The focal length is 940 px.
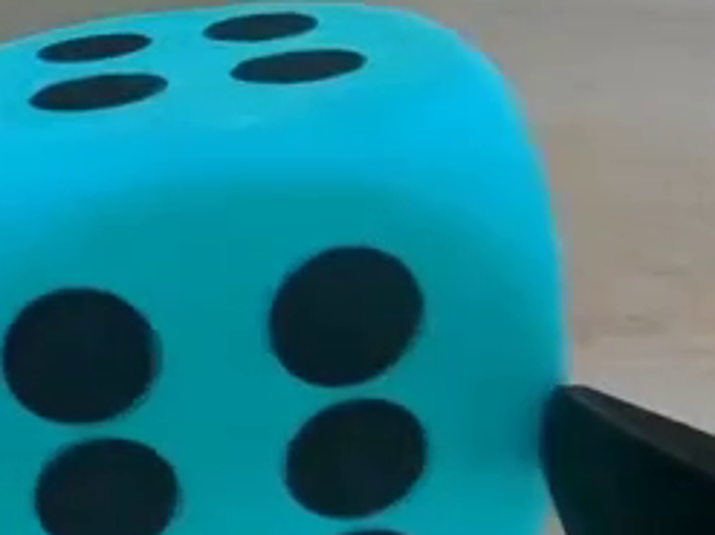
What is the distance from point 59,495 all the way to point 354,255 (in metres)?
0.04

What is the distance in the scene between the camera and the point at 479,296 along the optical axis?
10.9cm

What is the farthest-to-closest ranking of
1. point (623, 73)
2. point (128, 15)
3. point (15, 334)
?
point (623, 73)
point (128, 15)
point (15, 334)

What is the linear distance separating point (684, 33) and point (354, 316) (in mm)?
116

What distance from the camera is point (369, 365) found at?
10.8 centimetres

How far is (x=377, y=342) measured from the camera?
0.352 feet

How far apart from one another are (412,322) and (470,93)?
0.087 feet

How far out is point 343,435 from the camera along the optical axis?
0.362 ft

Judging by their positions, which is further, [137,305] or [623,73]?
[623,73]

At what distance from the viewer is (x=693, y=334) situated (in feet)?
0.73

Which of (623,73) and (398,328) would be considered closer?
(398,328)

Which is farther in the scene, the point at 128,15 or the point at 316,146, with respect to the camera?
the point at 128,15

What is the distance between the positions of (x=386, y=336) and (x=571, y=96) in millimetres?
99

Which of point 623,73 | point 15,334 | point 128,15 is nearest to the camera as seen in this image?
point 15,334

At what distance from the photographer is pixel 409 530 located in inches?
4.65

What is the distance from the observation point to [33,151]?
0.10 metres

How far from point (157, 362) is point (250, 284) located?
13mm

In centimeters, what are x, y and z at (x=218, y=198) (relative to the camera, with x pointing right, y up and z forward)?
(-1.5, 0.7, 9.7)

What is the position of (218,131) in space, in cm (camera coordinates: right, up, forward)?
(-1.5, 1.5, 9.9)

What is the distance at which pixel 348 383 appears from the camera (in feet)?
0.35

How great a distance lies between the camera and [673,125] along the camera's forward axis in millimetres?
199

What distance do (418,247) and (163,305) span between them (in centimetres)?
2.8

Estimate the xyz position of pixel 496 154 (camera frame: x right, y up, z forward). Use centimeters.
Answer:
(1.4, 1.2, 10.8)
